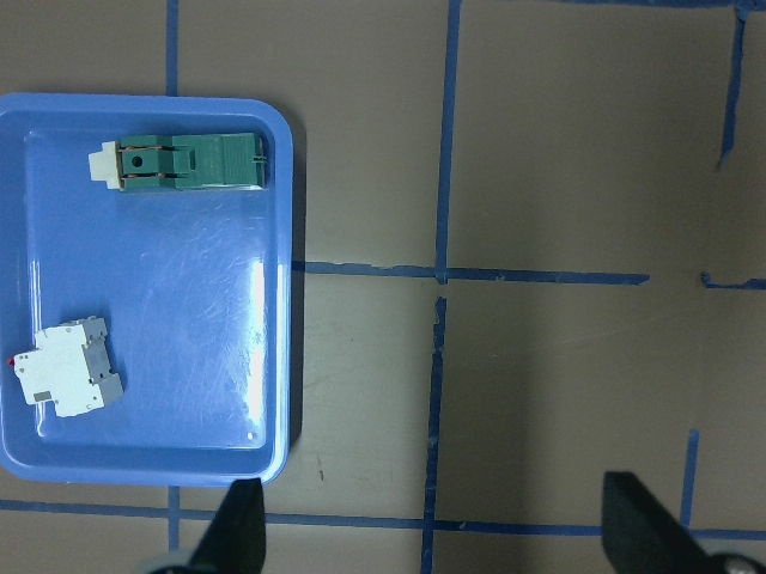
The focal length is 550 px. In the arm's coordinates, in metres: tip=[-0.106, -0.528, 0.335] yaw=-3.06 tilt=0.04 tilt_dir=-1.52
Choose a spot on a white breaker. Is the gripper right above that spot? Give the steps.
White breaker: at (67, 371)
Spot straight below the gripper: (402, 326)
Gap right in the image ~ -0.287 m
Gap up in the image ~ -0.027 m
Image right, in the arm's axes = (cos(yaw), sin(yaw)) = (cos(-3.06), sin(-3.06)) = (-0.997, -0.082)
Image up, in the arm's axes = (-sin(yaw), cos(yaw)) = (0.082, -0.997)
Move = gap right * image right + gap up * image up = -0.287 * (-0.997, -0.082) + (-0.027) * (0.082, -0.997) = (0.284, 0.050) m
Goal = tip + move = (-0.106, -0.528) + (0.284, 0.050) = (0.178, -0.478) m
Distance to move = sqrt(0.284**2 + 0.050**2) = 0.288 m
Lined up (within 0.02 m)? 0.288 >= 0.02, so no
